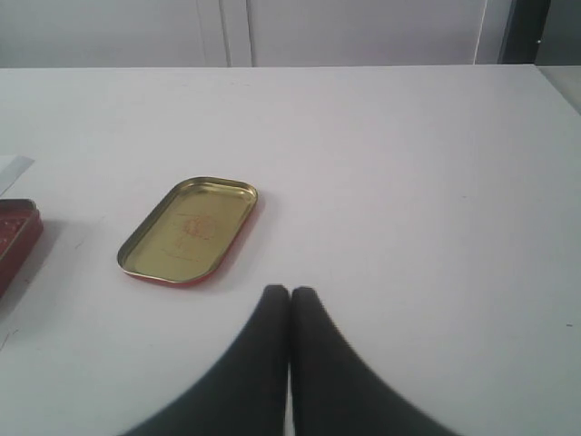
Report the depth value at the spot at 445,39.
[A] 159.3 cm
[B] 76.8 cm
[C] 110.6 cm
[B] 76.8 cm
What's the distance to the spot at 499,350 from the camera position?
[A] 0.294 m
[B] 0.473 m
[A] 0.294 m
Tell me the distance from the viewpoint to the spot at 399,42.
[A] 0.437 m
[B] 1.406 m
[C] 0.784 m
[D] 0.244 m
[C] 0.784 m
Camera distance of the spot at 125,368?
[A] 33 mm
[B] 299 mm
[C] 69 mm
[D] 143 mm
[B] 299 mm
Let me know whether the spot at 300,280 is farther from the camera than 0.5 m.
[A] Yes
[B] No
[B] No
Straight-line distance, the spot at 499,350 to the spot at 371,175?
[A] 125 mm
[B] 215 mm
[B] 215 mm
